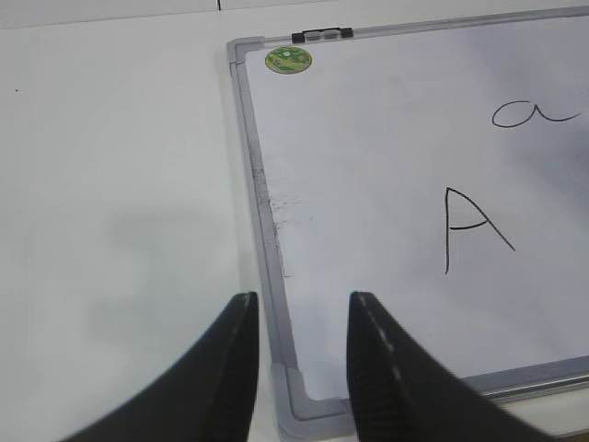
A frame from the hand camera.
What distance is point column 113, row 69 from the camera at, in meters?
0.525 m
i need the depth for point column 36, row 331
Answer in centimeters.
32.6 cm
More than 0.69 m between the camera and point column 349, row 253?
nope
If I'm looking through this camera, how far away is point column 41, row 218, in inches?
15.3 in
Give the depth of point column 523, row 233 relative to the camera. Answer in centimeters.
36.9 cm
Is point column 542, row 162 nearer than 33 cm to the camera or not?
nope
